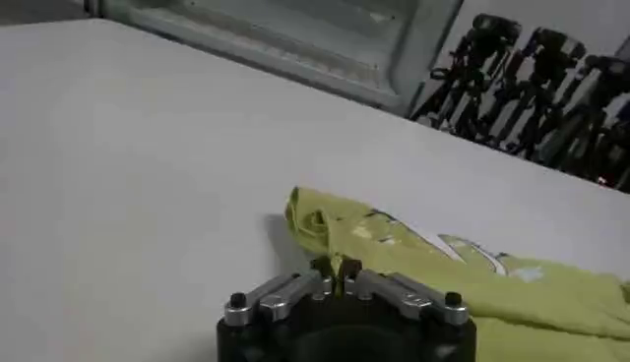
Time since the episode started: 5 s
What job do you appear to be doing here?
Folding or handling fabric.
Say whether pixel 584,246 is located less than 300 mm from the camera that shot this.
no
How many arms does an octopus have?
An octopus has eight arms.
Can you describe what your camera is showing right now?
My gripper is at a folded yellow-green piece of fabric with a printed design on a white surface, with several black tripod-like stands in the background.
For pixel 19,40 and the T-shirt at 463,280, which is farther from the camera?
pixel 19,40
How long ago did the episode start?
5 seconds ago.
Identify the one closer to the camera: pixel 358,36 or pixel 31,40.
pixel 31,40
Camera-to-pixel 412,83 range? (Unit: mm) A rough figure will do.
1023
